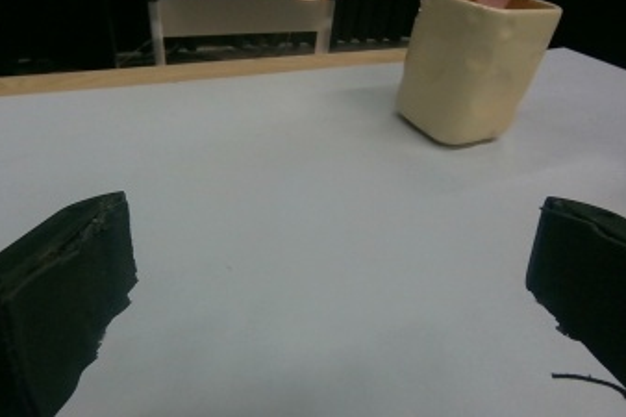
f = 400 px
width of the cup (centimeters) ... 9.6
range to the cup (centimeters) ... 28.7
